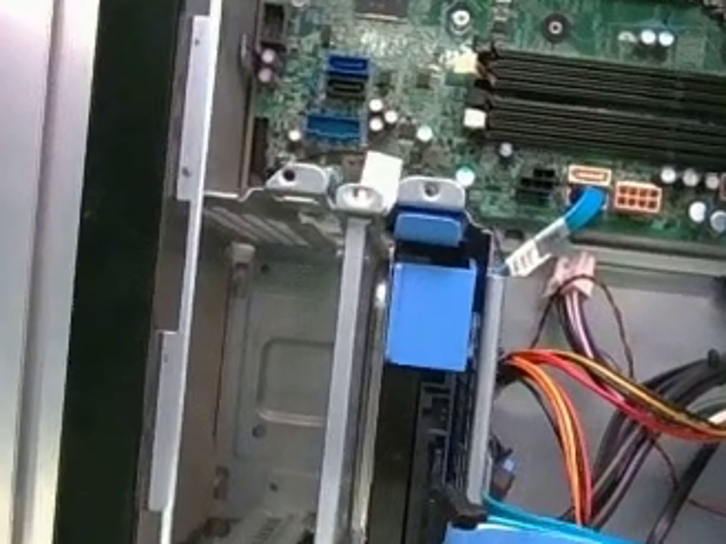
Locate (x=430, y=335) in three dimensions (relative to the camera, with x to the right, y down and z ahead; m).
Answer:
(0.017, 0.016, 0.224)

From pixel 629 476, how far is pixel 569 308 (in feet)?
0.242

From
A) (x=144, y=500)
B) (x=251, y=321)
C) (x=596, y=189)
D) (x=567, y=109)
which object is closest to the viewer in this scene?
(x=144, y=500)

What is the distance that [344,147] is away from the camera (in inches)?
14.57

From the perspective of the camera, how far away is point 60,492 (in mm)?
211

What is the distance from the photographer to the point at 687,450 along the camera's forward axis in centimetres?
36.6

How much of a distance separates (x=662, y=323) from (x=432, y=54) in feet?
0.490

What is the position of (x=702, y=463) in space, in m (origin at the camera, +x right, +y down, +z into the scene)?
(0.148, 0.083, 0.365)

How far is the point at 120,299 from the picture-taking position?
0.700 feet

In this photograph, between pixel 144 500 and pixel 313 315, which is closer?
pixel 144 500

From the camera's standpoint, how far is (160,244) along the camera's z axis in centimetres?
21.4

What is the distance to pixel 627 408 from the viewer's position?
12.09 inches

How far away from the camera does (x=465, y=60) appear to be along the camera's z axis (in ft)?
1.157

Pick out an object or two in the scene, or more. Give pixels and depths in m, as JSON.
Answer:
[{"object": "disk", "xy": [399, 465], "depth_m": 0.227}]

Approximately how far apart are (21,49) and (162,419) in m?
0.246

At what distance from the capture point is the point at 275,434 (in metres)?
0.380

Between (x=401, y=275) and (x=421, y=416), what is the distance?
0.123 ft

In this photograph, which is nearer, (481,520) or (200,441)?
(481,520)
